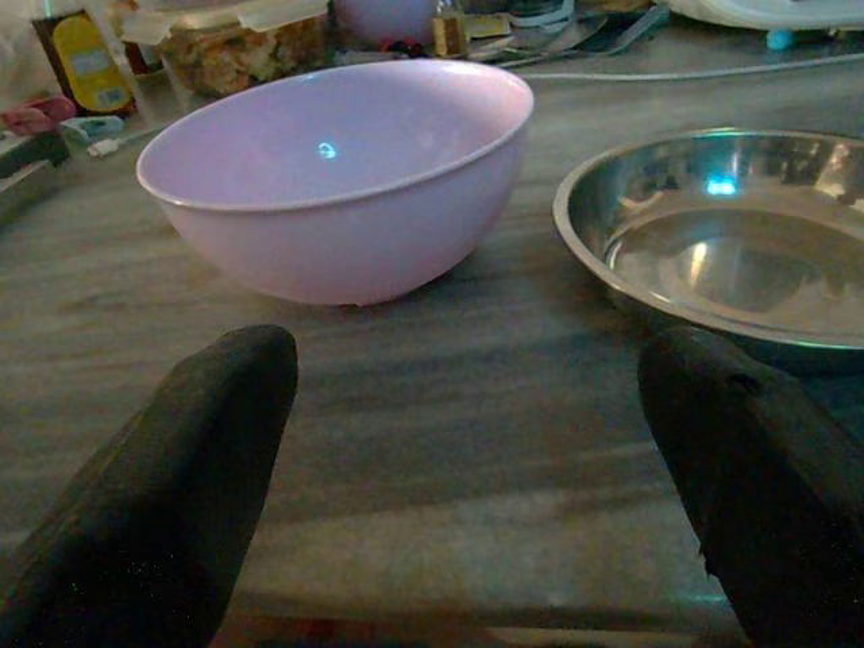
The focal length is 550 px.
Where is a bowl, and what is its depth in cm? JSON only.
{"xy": [338, 174], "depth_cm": 25.7}
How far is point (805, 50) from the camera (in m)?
0.379
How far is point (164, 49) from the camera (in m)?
0.474
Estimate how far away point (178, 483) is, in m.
0.060
